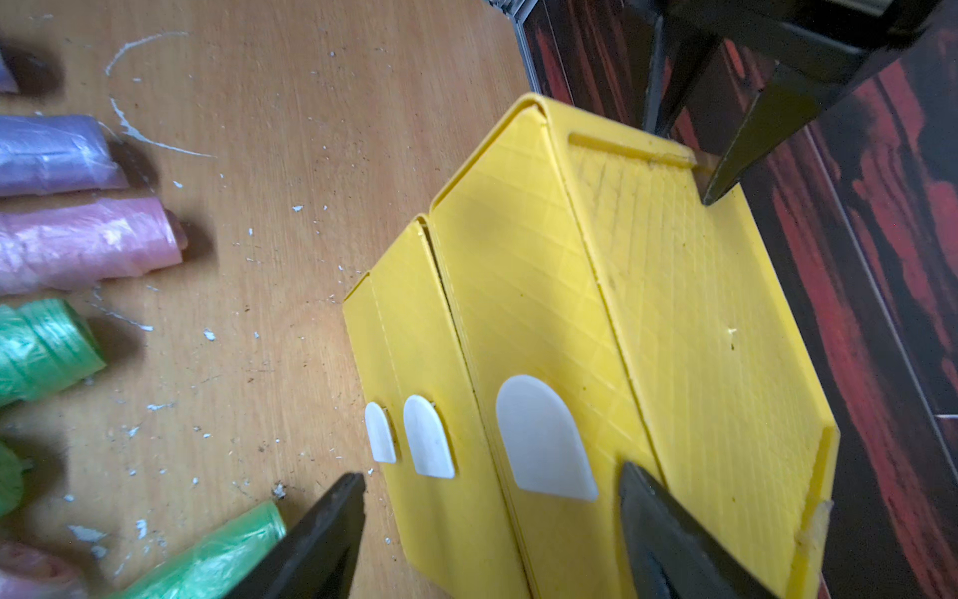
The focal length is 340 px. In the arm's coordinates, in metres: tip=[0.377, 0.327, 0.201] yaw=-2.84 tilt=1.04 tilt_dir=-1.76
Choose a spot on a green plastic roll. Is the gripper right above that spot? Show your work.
Green plastic roll: at (201, 575)
Going straight down, the gripper lands at: (318, 463)
Error right in the picture ≈ -0.053 m
Error up in the picture ≈ -0.044 m
Picture right, in the arm's axes = (cos(yaw), sin(yaw)) = (cos(-2.84), sin(-2.84)) = (-0.955, -0.297)
Picture up, in the arm's axes = (-sin(yaw), cos(yaw)) = (0.297, -0.955)
Move = error right × picture right + error up × picture up = -0.053 × (-0.955, -0.297) + (-0.044) × (0.297, -0.955) = (0.038, 0.058) m
New position = tip + move = (0.377, 0.327) + (0.038, 0.058) = (0.415, 0.385) m
Distance to move = √(0.038² + 0.058²) = 0.069 m
Lined up (within 0.02 m)? 0.069 ≥ 0.02, so no
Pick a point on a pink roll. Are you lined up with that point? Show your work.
Pink roll: at (91, 250)
Going straight down, the gripper lands at: (318, 463)
Error right in the picture ≈ -0.135 m
Error up in the picture ≈ 0.097 m
Picture right, in the arm's axes = (cos(yaw), sin(yaw)) = (cos(-2.84), sin(-2.84)) = (-0.955, -0.297)
Picture up, in the arm's axes = (-sin(yaw), cos(yaw)) = (0.297, -0.955)
Move = error right × picture right + error up × picture up = -0.135 × (-0.955, -0.297) + 0.097 × (0.297, -0.955) = (0.158, -0.053) m
New position = tip + move = (0.377, 0.327) + (0.158, -0.053) = (0.535, 0.274) m
Distance to move = √(0.158² + (-0.053)²) = 0.167 m
Lined up (within 0.02 m)? 0.167 ≥ 0.02, so no
